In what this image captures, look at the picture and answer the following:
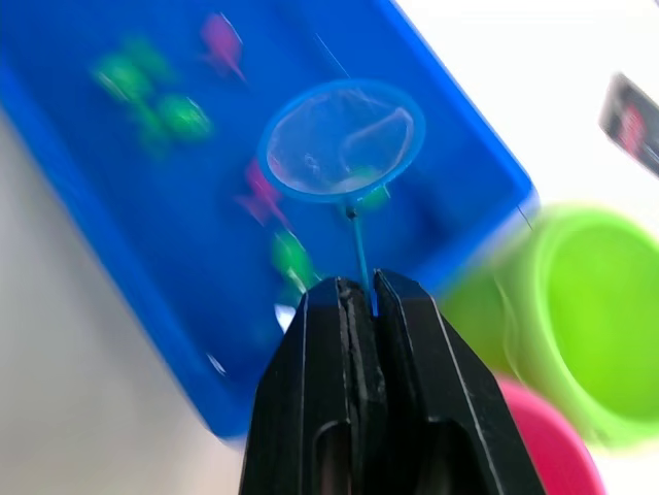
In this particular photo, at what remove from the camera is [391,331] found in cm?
7.0

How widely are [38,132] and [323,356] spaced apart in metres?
0.16

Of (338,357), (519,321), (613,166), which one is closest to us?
(338,357)

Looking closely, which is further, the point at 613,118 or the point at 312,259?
the point at 613,118

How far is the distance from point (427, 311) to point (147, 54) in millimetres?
237

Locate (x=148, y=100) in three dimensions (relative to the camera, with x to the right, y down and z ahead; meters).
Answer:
(-0.102, -0.081, 0.225)

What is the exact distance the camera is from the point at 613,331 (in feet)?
0.77

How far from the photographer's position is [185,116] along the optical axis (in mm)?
227

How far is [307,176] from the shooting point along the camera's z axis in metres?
0.19

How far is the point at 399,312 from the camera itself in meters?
0.07

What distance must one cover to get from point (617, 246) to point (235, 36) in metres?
0.27

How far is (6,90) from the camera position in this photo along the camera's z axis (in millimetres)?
160

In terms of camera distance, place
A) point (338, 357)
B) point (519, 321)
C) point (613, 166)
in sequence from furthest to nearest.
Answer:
point (613, 166) > point (519, 321) > point (338, 357)

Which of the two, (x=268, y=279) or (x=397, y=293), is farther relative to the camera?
(x=268, y=279)

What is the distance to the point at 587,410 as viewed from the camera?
18.4 centimetres

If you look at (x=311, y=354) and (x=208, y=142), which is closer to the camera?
(x=311, y=354)

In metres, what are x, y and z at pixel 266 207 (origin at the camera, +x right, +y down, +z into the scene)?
(-0.036, -0.021, 0.227)

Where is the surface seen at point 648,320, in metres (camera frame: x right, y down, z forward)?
(0.182, 0.043, 0.226)

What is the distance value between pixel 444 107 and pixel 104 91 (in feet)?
0.63

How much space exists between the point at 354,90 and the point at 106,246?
134mm

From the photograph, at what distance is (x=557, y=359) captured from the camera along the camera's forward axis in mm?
188

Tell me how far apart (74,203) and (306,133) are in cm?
10.7

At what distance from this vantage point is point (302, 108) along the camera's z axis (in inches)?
8.23
